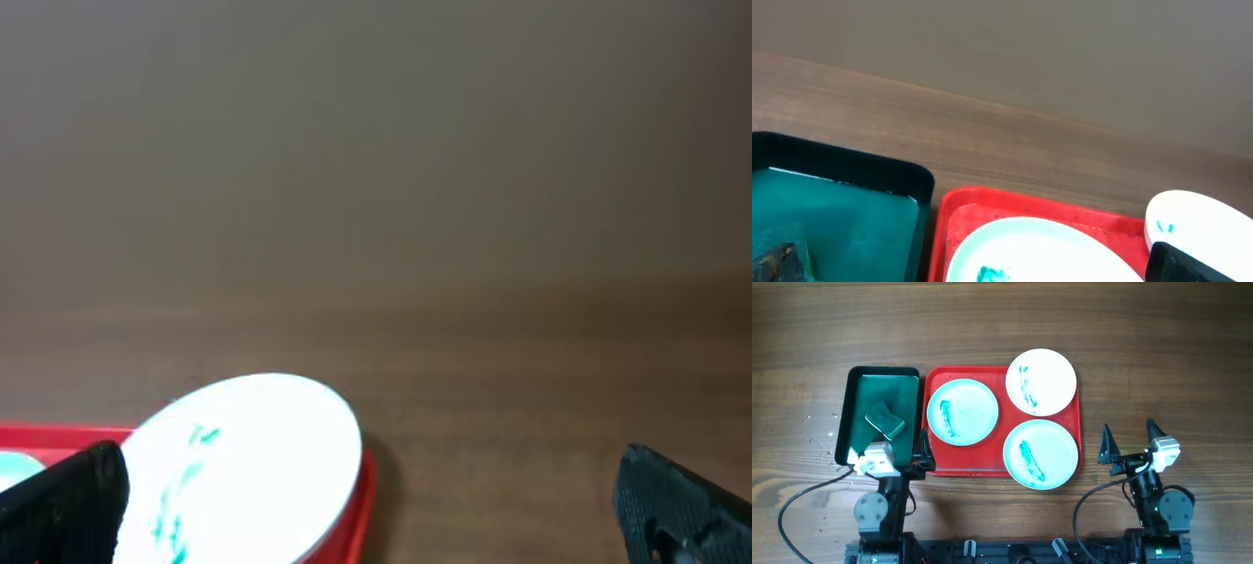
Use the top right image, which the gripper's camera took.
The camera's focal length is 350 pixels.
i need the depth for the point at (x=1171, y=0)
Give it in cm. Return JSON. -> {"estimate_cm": 57}
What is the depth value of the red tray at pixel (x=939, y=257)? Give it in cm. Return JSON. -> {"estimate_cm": 29}
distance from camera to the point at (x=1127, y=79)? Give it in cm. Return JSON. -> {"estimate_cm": 63}
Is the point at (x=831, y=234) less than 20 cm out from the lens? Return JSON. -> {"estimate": false}
